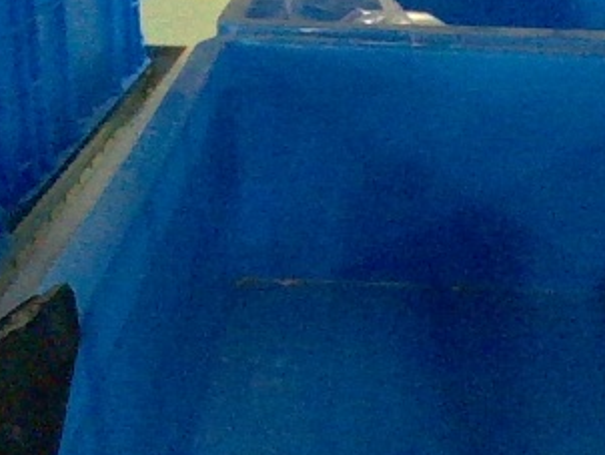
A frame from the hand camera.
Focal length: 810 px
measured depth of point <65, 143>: 0.69 meters
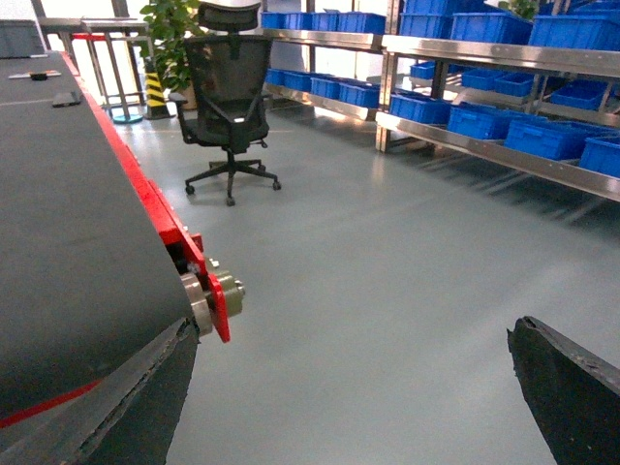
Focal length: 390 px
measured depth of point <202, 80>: 2.12 meters
